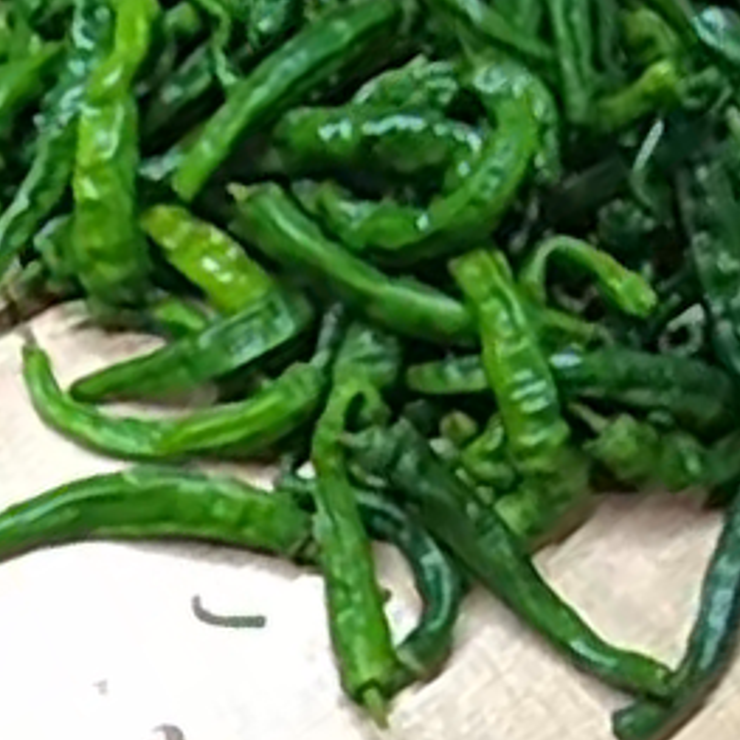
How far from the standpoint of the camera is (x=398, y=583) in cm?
61.3

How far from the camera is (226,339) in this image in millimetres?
627

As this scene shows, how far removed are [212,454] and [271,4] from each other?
0.582 feet

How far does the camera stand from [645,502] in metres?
0.64

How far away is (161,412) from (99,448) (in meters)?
0.03

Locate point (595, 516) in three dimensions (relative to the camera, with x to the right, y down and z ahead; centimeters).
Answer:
(8.6, 5.6, 63.6)

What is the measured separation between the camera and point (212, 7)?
0.65 m

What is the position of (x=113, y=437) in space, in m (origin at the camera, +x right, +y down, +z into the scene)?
(-0.098, 0.026, 0.619)

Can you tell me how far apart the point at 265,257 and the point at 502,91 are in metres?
0.11

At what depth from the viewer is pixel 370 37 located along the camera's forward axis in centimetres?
64.9

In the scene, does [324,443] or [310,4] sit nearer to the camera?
[324,443]

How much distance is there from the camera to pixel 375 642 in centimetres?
58.3

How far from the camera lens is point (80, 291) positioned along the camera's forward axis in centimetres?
64.9

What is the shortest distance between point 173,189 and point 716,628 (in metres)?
0.26

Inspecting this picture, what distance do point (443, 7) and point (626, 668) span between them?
26.6cm

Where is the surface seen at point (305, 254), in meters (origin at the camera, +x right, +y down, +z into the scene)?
(-0.024, -0.043, 0.613)

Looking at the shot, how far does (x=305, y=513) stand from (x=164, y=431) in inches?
2.47

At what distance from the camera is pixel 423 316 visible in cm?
60.9

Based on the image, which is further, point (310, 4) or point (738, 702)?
point (310, 4)

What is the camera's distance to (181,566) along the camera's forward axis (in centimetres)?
61.1
